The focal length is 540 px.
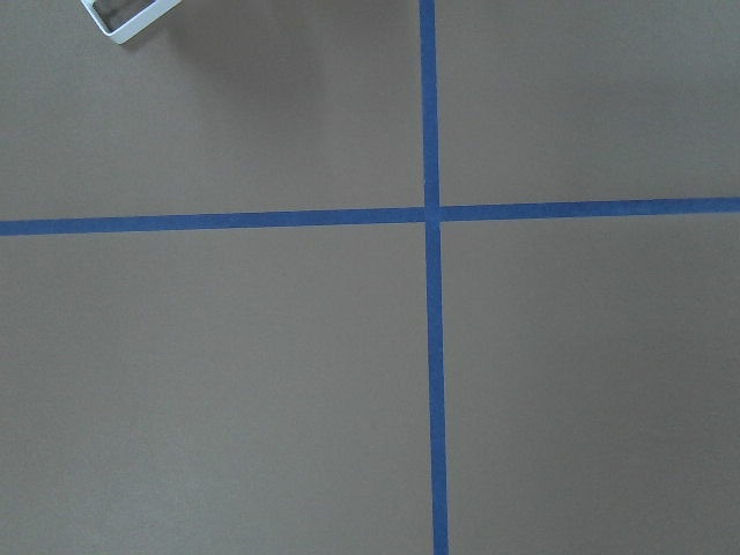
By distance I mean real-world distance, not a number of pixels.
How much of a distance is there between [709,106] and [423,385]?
254 mm

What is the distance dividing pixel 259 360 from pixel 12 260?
182 millimetres

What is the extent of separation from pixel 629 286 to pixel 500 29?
18.4 cm

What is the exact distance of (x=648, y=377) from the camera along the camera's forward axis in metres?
0.348

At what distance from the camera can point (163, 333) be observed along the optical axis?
36.2 centimetres

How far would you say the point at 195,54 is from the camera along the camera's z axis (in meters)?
0.353

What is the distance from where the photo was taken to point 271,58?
35.1 centimetres

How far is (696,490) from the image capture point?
349 mm

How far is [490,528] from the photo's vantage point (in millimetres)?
358

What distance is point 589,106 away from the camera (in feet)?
1.124

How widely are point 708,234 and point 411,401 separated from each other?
219 mm

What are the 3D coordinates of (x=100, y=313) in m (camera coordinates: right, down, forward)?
(-0.183, 0.023, 0.364)

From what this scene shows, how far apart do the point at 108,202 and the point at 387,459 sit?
0.254 meters

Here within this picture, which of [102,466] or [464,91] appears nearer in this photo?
[464,91]

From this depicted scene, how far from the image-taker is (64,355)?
366 mm

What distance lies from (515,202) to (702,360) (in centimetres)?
15.8

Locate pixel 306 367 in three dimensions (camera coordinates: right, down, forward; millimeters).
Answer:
(-42, 58, 358)

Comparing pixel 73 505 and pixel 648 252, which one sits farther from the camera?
pixel 73 505

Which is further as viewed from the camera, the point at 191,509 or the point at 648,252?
the point at 191,509

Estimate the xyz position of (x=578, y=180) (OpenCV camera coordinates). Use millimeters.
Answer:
(133, -64, 345)

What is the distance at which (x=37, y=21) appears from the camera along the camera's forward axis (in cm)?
35.7
